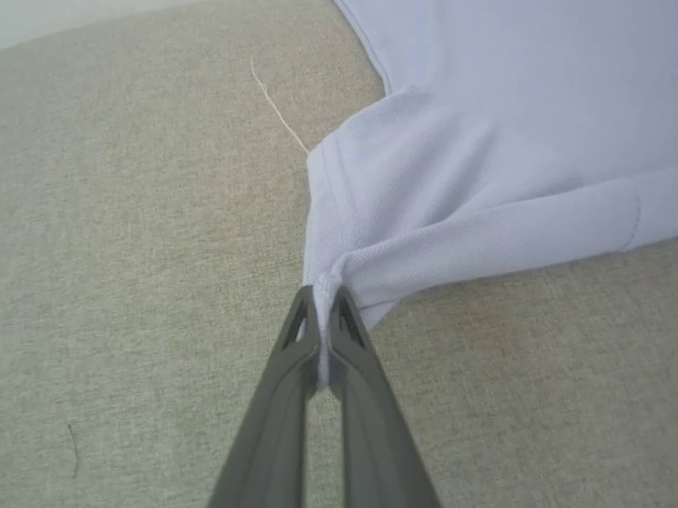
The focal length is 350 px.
### If you measured straight from point x=426, y=204 to point x=150, y=279 with a ruler, what would you get?
approx. 5.3 inches

### For this image, determine the depth of point x=185, y=375.
approx. 5.9 inches

### Point x=623, y=151: less than 3.2 inches from camera? Return a boolean.
false

### Work out how far point x=426, y=204 is from the camera's viewpoint.
approx. 6.2 inches

